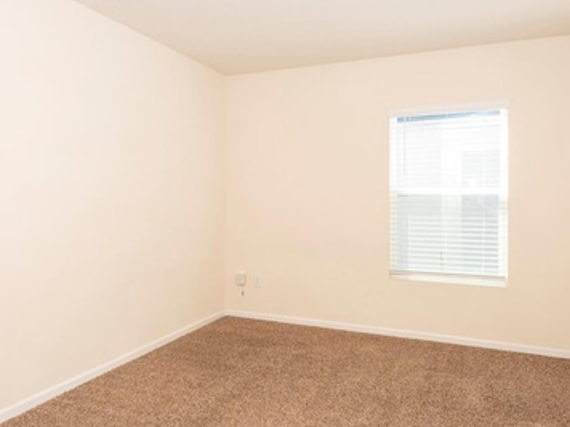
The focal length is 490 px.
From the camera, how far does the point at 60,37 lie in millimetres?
2867

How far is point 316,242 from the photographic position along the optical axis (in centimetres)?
458

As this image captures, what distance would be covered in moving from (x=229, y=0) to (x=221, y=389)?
2.39 meters

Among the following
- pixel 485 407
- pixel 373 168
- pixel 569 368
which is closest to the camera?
pixel 485 407

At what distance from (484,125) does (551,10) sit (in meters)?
0.99

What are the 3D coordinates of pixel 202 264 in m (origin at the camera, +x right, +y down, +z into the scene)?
(-0.77, 0.47, 4.49)

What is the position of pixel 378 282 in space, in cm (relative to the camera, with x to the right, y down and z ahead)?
(80, 60, 437)

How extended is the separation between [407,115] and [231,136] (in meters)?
1.66

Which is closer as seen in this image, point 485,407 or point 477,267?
point 485,407

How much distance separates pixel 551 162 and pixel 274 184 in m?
2.25

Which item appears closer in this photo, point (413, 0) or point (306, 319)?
point (413, 0)

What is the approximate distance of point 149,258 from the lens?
12.3ft

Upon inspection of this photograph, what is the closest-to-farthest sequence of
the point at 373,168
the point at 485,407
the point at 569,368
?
the point at 485,407
the point at 569,368
the point at 373,168

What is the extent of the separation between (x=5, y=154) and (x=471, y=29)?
317 cm

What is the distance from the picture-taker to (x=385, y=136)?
432 cm

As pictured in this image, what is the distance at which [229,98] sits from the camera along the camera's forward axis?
484 cm

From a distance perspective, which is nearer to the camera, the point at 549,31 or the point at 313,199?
the point at 549,31

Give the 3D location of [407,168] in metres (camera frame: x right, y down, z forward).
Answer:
(1.03, -0.38, 4.32)

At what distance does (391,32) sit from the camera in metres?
3.66

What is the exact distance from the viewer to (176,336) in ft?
13.4

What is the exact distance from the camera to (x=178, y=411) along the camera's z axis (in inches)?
106

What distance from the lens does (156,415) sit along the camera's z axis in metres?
2.65

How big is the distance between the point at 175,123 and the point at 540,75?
9.32ft
